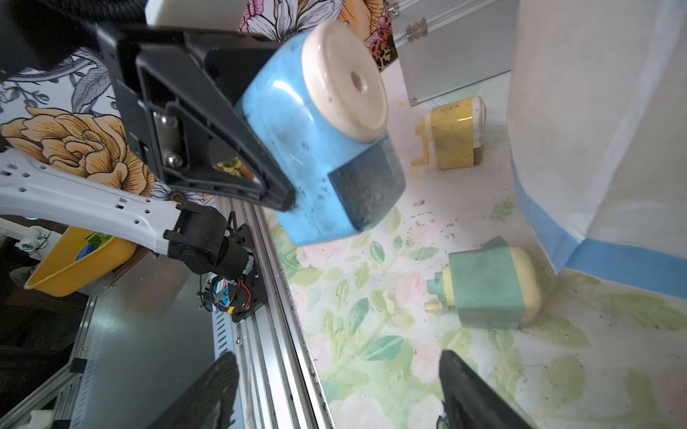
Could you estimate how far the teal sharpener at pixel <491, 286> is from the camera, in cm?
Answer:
It's 20.2 cm away.
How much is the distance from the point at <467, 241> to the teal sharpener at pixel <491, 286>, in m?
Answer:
Looks like 0.113 m.
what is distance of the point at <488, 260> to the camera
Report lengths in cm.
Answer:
21.2 cm, roughly.
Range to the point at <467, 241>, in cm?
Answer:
I'd say 30.6 cm.
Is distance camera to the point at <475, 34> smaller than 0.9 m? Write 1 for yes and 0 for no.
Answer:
1
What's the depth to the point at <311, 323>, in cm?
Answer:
About 35.5 cm.
